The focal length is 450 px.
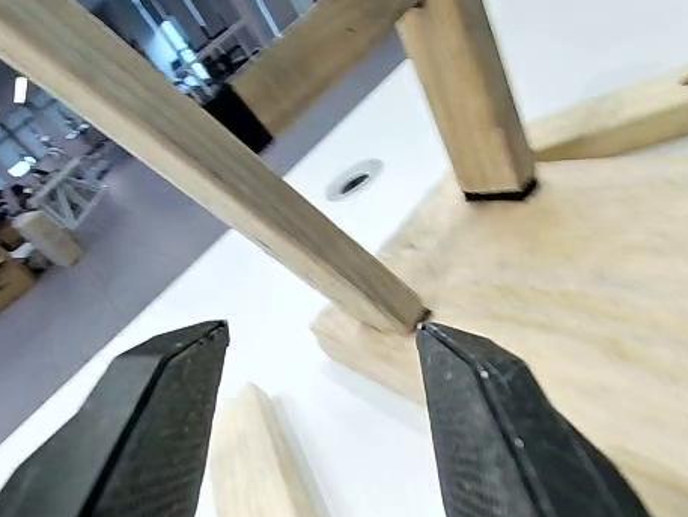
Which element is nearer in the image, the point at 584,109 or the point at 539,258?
the point at 539,258

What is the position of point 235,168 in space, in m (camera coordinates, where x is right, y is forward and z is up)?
(-0.035, 0.151, 0.029)

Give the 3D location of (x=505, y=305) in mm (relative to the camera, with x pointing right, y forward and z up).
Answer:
(64, 181, -19)

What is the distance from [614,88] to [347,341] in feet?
0.823

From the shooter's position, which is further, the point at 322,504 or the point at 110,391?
the point at 322,504

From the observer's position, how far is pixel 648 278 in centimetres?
15.8

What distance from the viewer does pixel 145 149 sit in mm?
143

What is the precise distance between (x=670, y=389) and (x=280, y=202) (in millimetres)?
130

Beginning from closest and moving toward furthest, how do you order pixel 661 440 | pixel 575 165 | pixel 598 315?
pixel 661 440, pixel 598 315, pixel 575 165

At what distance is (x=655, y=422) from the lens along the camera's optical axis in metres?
0.120

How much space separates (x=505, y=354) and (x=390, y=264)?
6.68 inches

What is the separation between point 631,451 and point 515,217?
0.124m

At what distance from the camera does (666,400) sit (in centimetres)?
12.4

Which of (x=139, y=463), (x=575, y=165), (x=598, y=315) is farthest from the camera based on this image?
(x=575, y=165)

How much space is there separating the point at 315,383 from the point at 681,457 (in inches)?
6.53

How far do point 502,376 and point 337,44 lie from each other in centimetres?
15.4

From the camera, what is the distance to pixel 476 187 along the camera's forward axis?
0.242 m

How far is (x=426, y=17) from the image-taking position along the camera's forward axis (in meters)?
0.211

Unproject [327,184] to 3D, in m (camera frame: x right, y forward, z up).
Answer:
(-0.016, 0.451, 0.070)

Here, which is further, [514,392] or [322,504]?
[322,504]

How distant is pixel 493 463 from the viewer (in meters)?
0.061

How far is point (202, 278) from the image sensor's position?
436 mm

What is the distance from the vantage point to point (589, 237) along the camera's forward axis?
187mm
